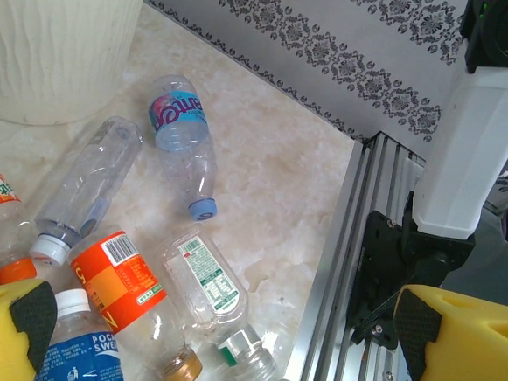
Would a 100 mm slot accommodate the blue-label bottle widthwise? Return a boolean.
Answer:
true
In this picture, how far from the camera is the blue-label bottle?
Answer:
418 mm
